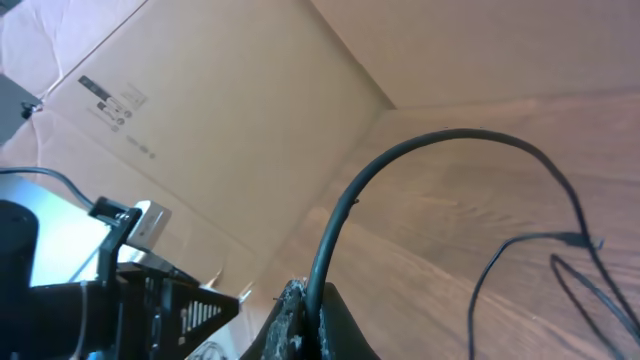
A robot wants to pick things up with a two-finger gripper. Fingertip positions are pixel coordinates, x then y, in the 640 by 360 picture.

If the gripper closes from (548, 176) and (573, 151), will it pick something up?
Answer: No

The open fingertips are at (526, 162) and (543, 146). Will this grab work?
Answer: Yes

